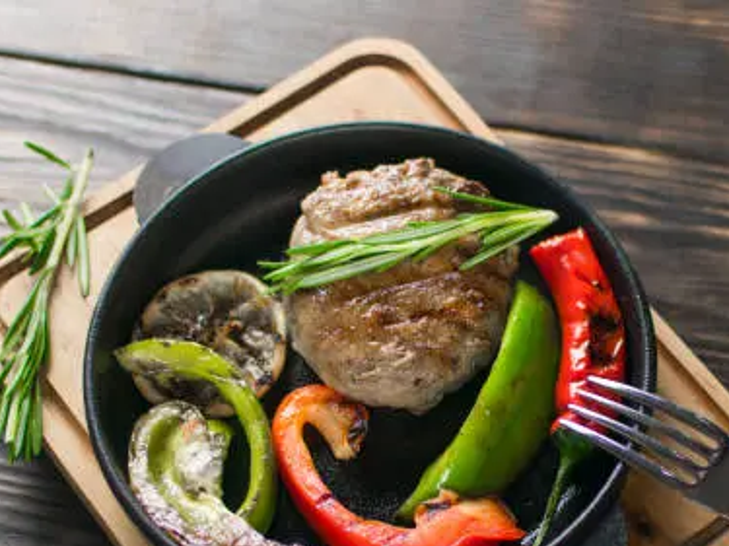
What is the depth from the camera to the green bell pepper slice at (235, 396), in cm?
76.1
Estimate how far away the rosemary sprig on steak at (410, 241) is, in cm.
76.1
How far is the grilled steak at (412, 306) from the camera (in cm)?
76.7
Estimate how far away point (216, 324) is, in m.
0.782
